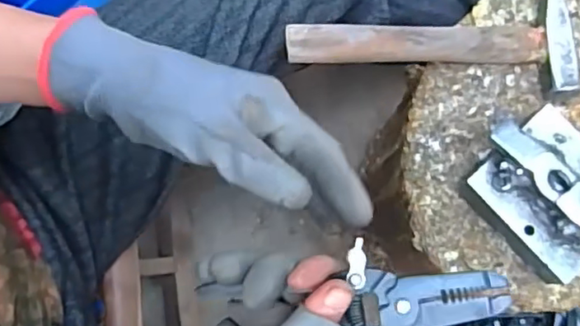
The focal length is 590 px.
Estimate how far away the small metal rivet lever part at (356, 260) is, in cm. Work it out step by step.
Edge pixels: (357, 236), (355, 290)
Actual span ≈ 2.6 cm
Span in pixels = √((357 - 355)² + (290 - 236)²) = 54 px
Depth = focal length × actual span / span in pixels = 590 × 2.6 / 54 = 28.4 cm
